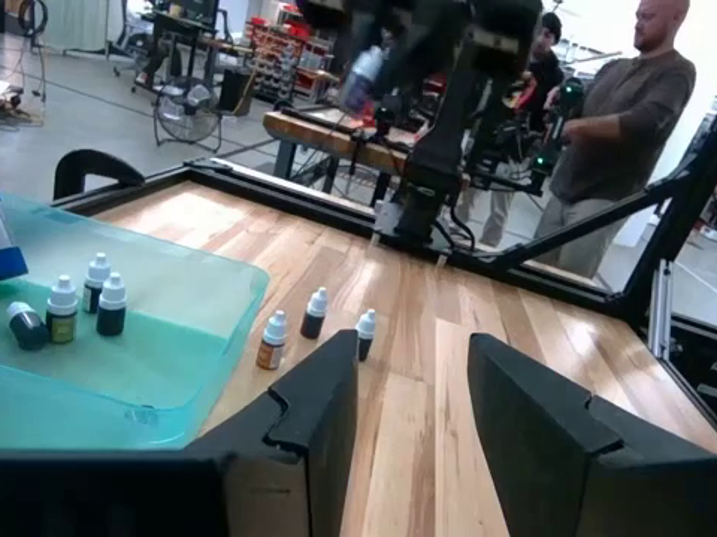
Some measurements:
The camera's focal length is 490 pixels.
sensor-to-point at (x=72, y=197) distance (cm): 56.4
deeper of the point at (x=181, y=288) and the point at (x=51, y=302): point at (x=181, y=288)
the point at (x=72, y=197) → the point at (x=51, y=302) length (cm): 27.9
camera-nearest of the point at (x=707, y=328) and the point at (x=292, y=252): point at (x=292, y=252)
